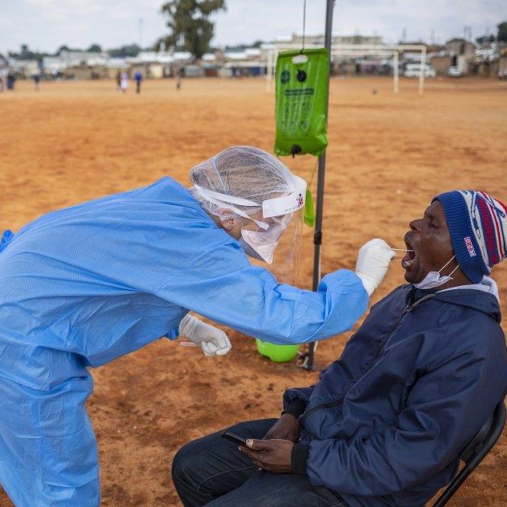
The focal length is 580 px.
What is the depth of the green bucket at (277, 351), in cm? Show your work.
Edge pixels: (255, 345), (300, 351)
Actual size ≈ 34.7 cm
Size in the image = √((300 - 255)² + (351 - 345)²) = 45 px
Distance from the camera = focal length × actual size / size in the image = 580 × 34.7 / 45 = 447.2 cm
